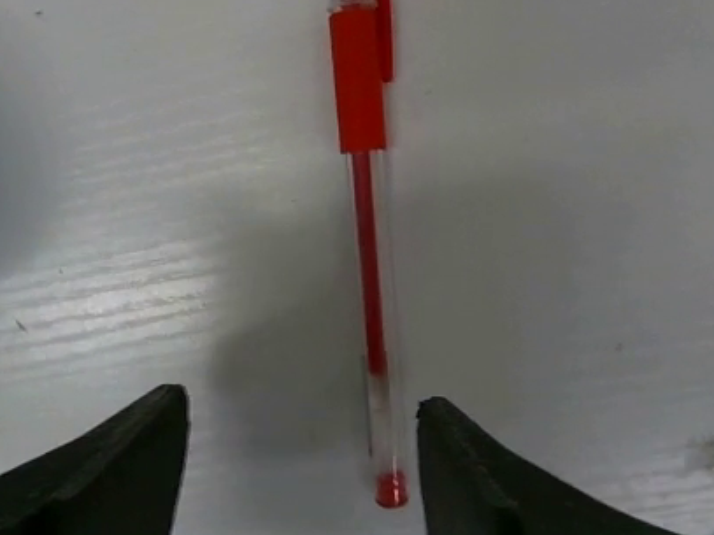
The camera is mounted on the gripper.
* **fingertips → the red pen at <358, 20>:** 84 mm
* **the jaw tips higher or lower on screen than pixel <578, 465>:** higher
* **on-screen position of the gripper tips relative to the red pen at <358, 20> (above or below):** below
